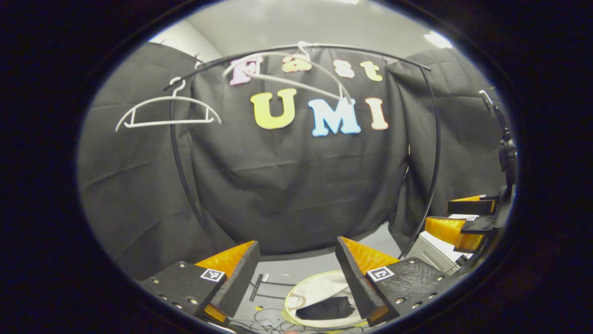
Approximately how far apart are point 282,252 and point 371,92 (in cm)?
155.7

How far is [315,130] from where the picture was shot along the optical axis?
89.5 cm

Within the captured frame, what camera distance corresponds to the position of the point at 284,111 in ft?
2.918

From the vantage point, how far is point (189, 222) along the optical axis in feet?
2.376

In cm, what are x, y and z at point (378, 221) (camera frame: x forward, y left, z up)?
(101.6, -67.5, -49.9)

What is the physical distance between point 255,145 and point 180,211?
697mm

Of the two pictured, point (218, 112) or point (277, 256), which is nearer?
point (218, 112)

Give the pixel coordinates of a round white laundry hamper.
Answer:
(311, 290)

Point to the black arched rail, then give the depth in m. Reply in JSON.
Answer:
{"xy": [179, 167], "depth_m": 0.368}

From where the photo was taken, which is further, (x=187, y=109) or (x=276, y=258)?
(x=276, y=258)

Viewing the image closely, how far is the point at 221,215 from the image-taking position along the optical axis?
3.041 feet

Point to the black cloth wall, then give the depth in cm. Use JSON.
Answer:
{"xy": [296, 185], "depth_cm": 92.0}

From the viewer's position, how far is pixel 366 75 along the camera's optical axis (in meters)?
0.834

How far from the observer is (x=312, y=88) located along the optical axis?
34.53 inches

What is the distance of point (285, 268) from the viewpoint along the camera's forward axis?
91.9 cm

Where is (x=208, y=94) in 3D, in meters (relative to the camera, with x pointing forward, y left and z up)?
(0.858, 0.680, 0.649)

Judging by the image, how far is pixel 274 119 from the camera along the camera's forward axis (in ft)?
2.935

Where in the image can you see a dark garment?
(326, 308)

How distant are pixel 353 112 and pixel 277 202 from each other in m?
0.837

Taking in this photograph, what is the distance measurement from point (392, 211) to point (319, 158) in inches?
33.24

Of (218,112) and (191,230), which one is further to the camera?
(218,112)
